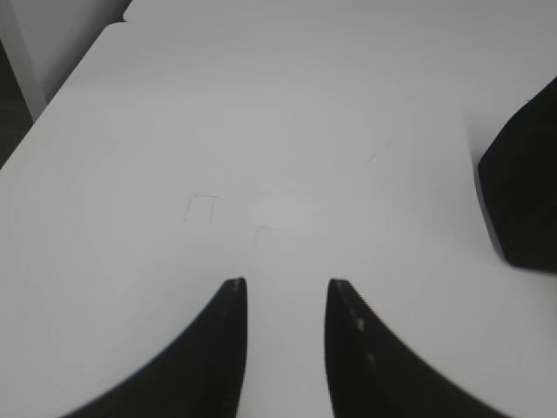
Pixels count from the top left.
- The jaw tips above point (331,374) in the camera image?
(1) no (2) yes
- (2) yes
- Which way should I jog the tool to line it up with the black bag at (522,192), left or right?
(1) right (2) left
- (1) right
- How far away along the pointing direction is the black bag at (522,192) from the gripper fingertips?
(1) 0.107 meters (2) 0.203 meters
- (2) 0.203 meters
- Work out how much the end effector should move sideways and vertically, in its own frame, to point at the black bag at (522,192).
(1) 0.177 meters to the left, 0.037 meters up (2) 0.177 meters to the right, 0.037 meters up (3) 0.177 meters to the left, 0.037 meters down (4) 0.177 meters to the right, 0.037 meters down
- (4) 0.177 meters to the right, 0.037 meters down
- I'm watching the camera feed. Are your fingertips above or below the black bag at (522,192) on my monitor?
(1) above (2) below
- (2) below
